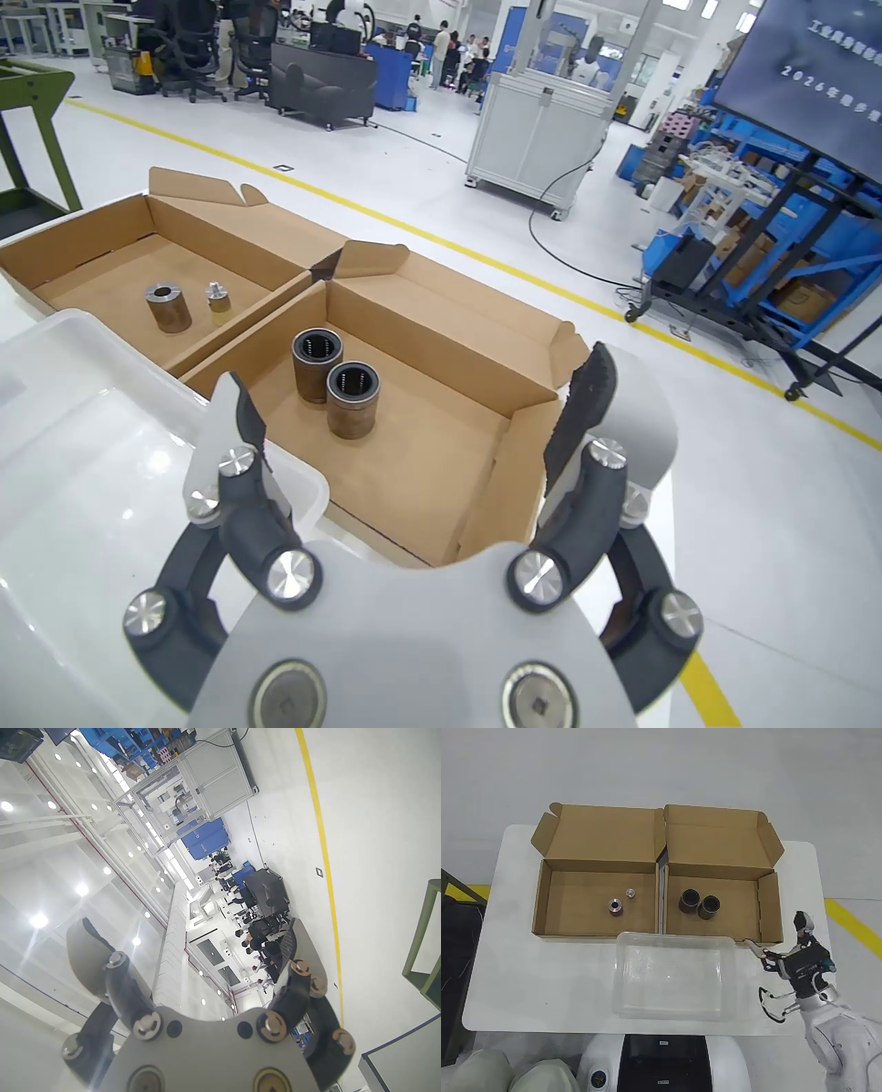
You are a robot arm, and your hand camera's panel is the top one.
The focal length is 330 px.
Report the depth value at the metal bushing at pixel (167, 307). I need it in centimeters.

38.3 centimeters, roughly.

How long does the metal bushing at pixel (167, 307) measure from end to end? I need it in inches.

Approximately 2.4 inches.

